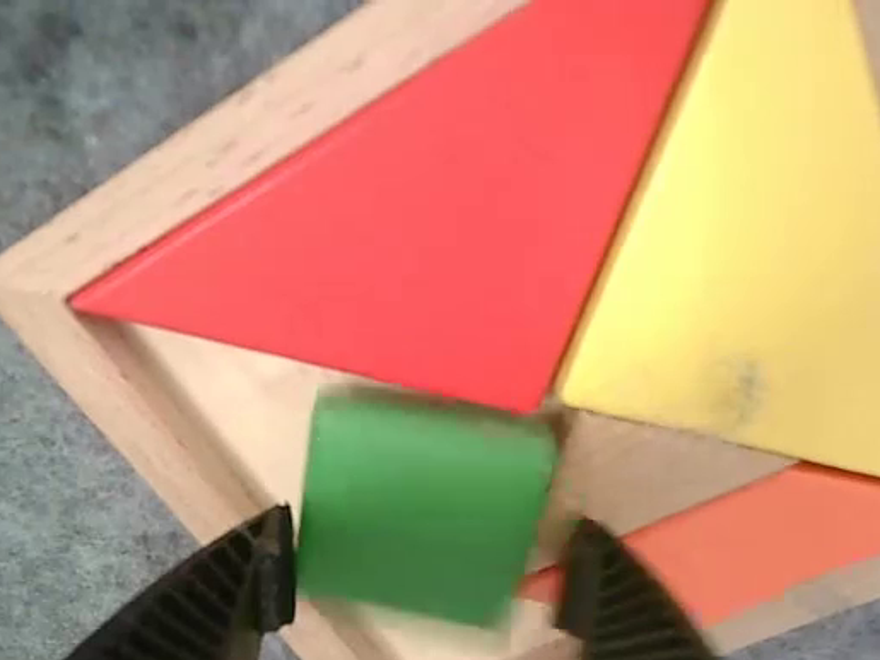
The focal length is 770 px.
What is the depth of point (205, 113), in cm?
10.8
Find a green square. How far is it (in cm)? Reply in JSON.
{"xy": [424, 503], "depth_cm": 11.5}
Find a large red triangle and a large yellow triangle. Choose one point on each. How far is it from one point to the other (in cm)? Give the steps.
Large red triangle: pixel (433, 240), depth ≈ 10.6 cm
Large yellow triangle: pixel (757, 257), depth ≈ 10.6 cm
Difference in the image plane ≈ 4.4 cm
Depth difference = 10.6 - 10.6 = 0.0 cm
Distance = sqrt(difference in the image plane^2 + depth difference^2) = sqrt(4.4^2 + 0.0^2) = 4.4 cm
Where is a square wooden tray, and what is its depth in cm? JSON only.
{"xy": [144, 366], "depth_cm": 12.2}
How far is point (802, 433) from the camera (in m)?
0.12
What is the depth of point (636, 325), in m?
0.11
